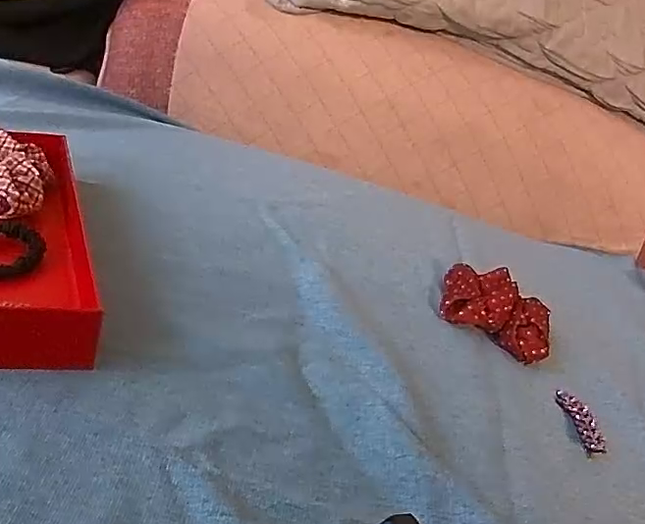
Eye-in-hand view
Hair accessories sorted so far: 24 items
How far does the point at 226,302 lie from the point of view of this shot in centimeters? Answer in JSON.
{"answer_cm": 37}
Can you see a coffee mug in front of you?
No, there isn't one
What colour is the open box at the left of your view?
Red
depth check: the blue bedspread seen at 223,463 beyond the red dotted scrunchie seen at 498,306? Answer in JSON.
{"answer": false}
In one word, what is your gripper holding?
Nothing
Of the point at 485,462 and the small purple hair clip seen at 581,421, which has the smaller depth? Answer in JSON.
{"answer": "point at 485,462"}
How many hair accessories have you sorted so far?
24 items
